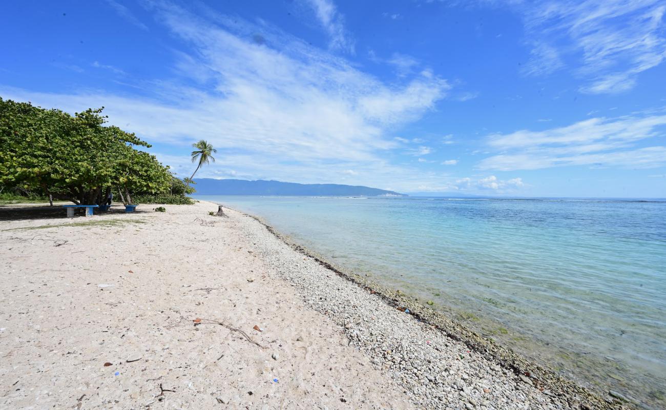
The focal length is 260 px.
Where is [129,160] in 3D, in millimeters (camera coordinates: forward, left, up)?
(19719, 15119, 3337)

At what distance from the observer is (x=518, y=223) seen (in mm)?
32656

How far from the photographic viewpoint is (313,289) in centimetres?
841

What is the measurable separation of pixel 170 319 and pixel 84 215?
19045 millimetres

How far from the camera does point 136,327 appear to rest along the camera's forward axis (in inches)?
199

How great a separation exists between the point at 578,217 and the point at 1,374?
59156mm

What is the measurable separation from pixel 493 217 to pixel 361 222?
902 inches

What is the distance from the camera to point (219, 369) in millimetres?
4230

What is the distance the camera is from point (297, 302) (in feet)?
24.3

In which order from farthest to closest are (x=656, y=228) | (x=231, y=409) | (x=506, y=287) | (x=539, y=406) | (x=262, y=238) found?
(x=656, y=228) > (x=262, y=238) > (x=506, y=287) > (x=539, y=406) > (x=231, y=409)

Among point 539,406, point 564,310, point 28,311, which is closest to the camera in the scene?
point 539,406

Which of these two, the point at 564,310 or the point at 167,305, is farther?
the point at 564,310

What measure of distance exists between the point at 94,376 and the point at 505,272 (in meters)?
13.5

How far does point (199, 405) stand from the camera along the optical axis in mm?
3471

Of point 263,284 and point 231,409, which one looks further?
point 263,284

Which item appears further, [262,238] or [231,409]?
[262,238]

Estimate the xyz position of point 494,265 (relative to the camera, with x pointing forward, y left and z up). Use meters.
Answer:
(12.76, -7.78, -2.90)

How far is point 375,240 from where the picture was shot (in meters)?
19.1

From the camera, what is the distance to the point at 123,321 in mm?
5199

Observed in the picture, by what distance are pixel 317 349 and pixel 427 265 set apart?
28.2ft

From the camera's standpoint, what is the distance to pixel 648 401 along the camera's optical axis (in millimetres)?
4652

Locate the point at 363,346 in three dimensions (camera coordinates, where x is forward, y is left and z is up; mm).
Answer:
(5328, -623, -2849)

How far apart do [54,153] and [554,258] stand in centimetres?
2984
